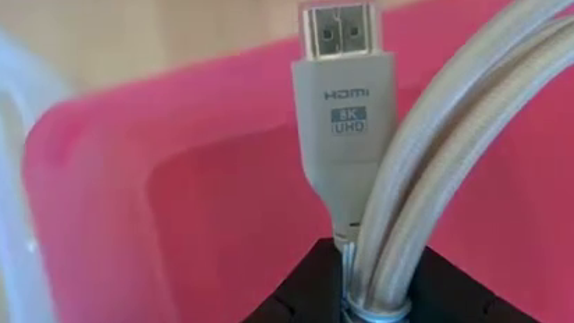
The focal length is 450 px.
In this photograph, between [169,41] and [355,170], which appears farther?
[169,41]

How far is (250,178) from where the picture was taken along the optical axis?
21.1cm

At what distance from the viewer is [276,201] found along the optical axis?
20.8 cm

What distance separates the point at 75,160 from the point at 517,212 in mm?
206

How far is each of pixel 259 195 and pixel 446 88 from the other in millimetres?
136

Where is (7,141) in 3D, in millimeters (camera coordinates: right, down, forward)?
(-132, -9, 227)

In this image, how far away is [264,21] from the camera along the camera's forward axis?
223 mm

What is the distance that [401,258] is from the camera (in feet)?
0.277

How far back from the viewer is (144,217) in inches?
8.48

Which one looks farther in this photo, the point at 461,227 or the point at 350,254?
the point at 461,227

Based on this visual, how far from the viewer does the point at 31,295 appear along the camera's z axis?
216 mm

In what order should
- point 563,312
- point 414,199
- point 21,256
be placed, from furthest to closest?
point 21,256
point 563,312
point 414,199

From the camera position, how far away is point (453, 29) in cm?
17.7

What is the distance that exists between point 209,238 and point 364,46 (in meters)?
0.137

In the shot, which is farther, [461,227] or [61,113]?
[61,113]

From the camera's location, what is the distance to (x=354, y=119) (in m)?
0.096

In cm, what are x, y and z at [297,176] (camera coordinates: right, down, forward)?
(0.5, 0.7, 20.9)

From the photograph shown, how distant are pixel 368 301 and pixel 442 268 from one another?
1.6 centimetres

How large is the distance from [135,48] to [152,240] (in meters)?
0.093

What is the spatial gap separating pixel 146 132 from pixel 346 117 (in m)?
0.146

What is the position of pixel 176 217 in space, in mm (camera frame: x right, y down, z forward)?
(-50, 26, 212)

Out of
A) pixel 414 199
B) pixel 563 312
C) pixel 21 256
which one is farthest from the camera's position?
pixel 21 256

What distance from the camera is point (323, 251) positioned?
95 mm
